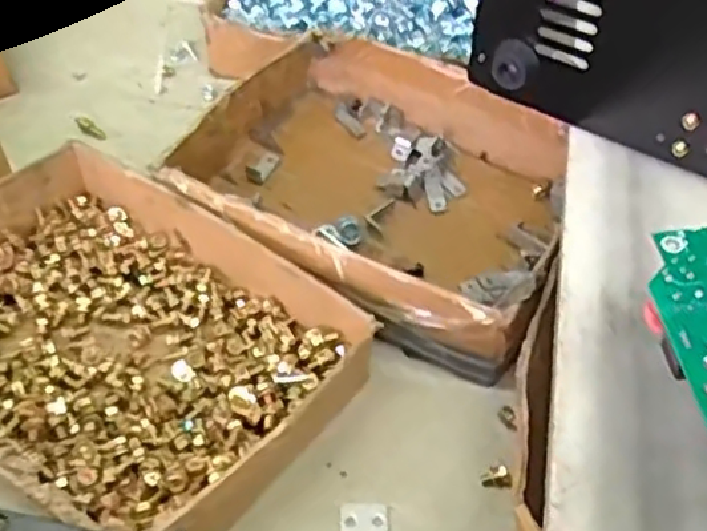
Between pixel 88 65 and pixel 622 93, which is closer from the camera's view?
pixel 622 93

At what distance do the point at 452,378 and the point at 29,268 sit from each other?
0.23 m

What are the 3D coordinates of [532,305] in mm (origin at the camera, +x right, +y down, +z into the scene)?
(86, 19, 391)

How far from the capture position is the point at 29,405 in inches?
15.21

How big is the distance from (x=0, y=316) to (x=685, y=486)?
33.0cm

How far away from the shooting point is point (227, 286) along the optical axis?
0.44 metres

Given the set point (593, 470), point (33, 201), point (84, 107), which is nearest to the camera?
point (593, 470)

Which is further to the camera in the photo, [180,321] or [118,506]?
[180,321]

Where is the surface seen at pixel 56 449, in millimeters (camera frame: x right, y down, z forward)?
(-130, 81, 368)

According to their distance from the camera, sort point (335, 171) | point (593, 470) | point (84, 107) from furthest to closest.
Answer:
point (84, 107) → point (335, 171) → point (593, 470)

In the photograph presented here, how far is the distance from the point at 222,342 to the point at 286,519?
0.307 feet

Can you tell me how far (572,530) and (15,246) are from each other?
1.061 ft

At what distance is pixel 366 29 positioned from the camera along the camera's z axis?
566mm

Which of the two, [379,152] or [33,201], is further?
[379,152]

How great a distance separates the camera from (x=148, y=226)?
0.47 m

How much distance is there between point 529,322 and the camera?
389 mm

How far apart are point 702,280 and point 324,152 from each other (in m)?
0.28

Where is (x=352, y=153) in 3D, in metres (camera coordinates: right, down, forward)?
(0.000, -0.071, 0.523)

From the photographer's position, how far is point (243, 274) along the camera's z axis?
0.43 metres

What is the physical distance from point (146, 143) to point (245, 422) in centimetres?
24.7

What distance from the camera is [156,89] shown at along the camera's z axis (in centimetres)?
58.6

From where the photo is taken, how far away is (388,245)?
481mm

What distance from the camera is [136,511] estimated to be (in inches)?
13.19
